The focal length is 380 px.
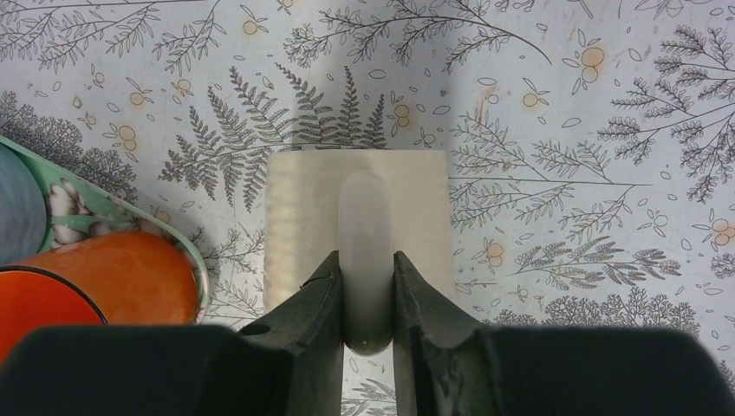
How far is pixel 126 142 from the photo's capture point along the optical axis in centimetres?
24.7

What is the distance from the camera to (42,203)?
249 millimetres

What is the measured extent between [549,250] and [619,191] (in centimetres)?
5.7

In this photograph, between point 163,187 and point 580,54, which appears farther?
point 163,187

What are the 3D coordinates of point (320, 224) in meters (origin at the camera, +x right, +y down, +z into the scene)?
(-0.023, 0.005, 0.167)

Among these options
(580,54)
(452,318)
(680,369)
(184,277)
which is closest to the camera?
(680,369)

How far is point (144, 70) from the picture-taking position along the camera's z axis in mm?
237

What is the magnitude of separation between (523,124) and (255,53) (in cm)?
17.2

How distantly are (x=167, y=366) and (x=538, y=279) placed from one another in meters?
0.257

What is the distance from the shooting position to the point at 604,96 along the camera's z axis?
225 millimetres

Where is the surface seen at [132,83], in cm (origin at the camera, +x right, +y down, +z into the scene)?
(-15.4, -8.3, 23.9)

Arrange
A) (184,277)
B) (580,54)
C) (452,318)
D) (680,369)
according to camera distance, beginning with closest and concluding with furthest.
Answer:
(680,369)
(452,318)
(580,54)
(184,277)

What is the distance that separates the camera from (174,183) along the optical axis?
25.1 cm

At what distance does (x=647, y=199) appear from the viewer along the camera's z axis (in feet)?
0.774

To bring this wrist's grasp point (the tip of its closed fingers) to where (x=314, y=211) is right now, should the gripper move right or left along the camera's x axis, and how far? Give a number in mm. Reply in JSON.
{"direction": "left", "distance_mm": 25}

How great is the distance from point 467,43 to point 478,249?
129 mm

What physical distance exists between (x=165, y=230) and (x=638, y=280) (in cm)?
31.9

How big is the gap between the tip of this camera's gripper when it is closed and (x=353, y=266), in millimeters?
26

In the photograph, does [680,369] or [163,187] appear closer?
[680,369]

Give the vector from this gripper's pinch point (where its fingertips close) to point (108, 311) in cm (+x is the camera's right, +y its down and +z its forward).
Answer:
(-12.5, 2.9, 2.8)

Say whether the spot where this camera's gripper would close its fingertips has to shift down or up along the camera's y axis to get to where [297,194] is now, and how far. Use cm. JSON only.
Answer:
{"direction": "up", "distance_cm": 2.6}

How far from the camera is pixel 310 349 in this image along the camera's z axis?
0.072m

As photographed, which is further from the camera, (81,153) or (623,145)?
(81,153)

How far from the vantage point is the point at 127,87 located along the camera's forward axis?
0.240 meters

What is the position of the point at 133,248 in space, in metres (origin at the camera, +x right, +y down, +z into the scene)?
(-0.143, 0.022, 0.223)

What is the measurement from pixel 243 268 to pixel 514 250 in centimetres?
18.5

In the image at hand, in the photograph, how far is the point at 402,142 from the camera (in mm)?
237
